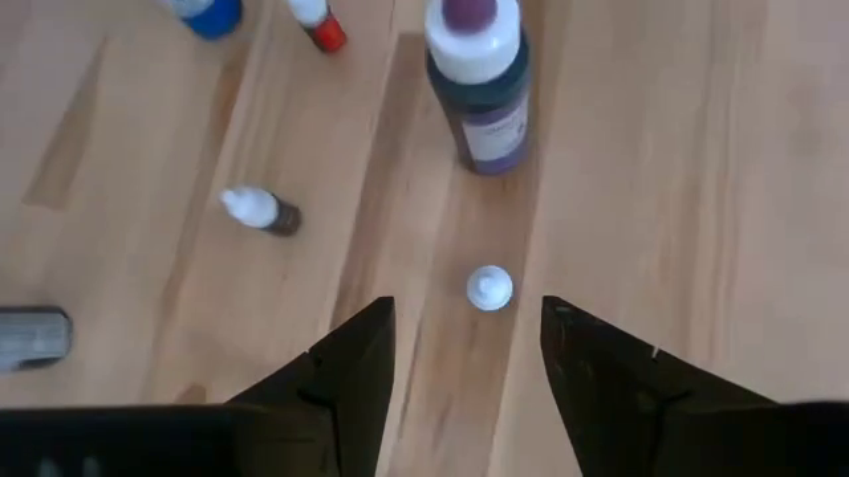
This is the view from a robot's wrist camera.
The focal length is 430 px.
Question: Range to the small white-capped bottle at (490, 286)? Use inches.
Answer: 6.5

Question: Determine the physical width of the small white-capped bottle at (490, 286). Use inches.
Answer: 0.7

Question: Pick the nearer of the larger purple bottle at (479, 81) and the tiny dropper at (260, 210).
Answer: larger purple bottle

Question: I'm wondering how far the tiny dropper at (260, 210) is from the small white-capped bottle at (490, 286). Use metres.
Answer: 0.108

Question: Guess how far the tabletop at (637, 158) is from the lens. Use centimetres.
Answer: 19.9

